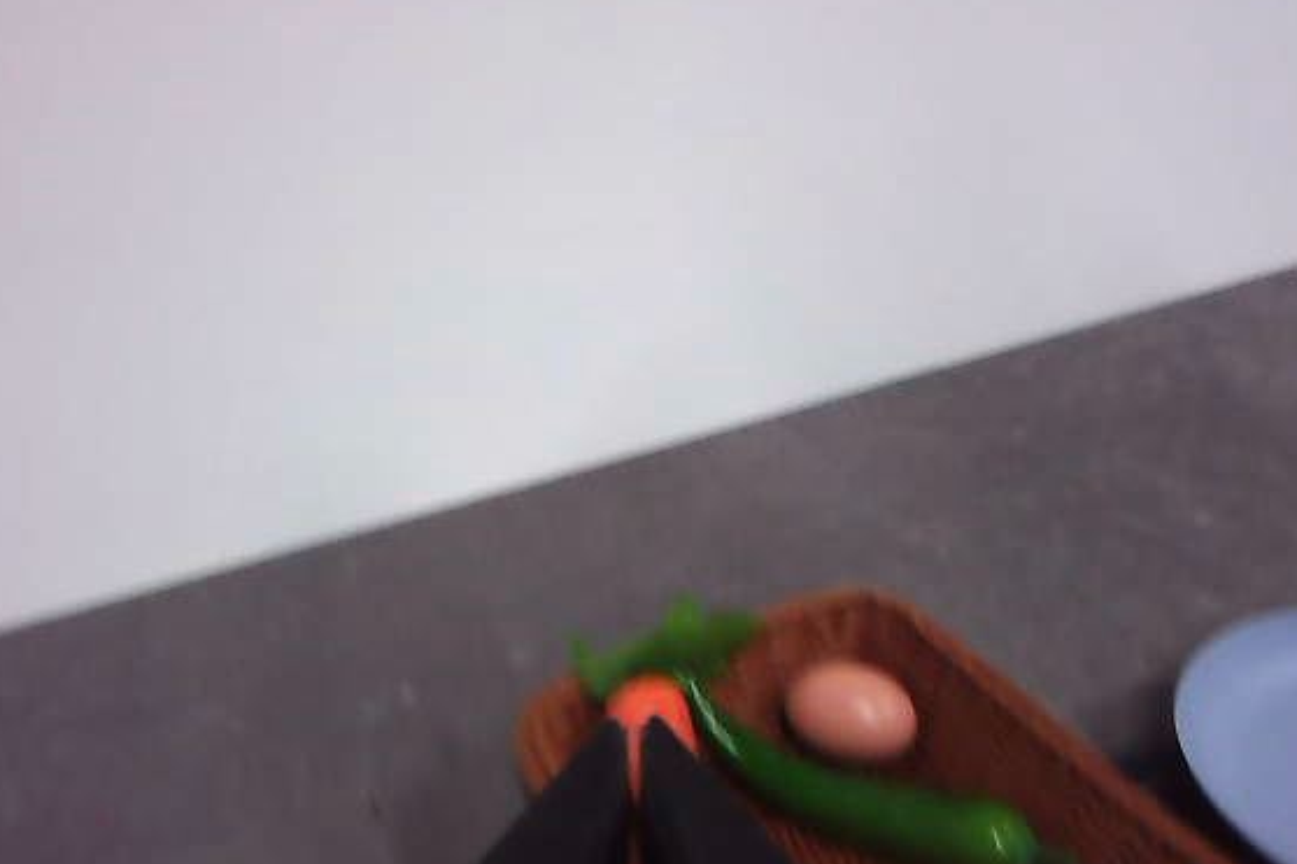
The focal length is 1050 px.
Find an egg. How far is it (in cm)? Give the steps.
Position in the image: (846, 706)
Opposite edges: (785, 711), (913, 711)
Span in pixels = 913 - 785 = 128 px
Real span ≈ 5.8 cm
Depth = focal length * real span / span in pixels = 1050 * 5.8 / 128 = 47.6 cm
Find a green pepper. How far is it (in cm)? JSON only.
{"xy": [976, 839], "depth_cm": 40.7}
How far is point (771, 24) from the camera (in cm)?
73.9
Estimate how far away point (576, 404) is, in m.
0.814
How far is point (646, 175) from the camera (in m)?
0.754
